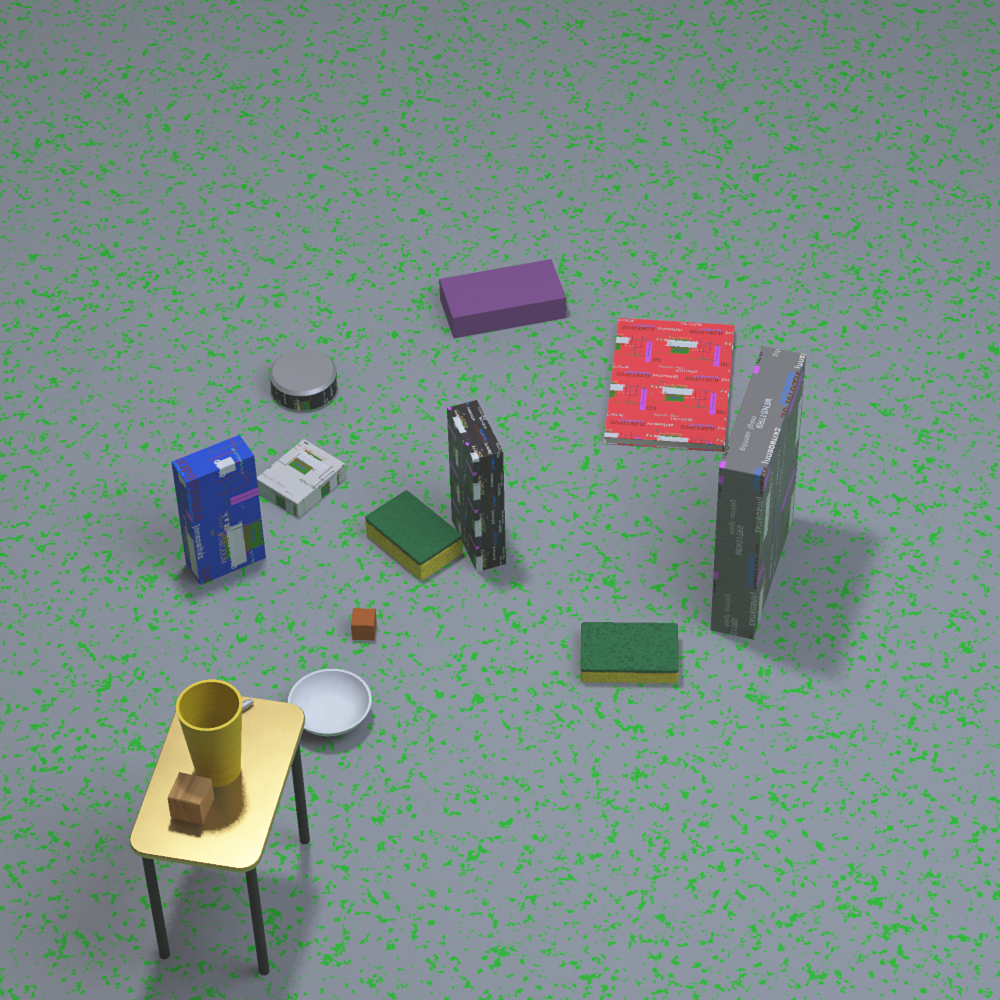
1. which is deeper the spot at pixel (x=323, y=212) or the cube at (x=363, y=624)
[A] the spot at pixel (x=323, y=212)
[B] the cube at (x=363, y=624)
[A]
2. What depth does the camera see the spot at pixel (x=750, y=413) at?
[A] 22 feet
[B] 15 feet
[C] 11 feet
[C]
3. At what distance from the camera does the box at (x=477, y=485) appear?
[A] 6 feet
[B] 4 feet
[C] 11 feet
[C]
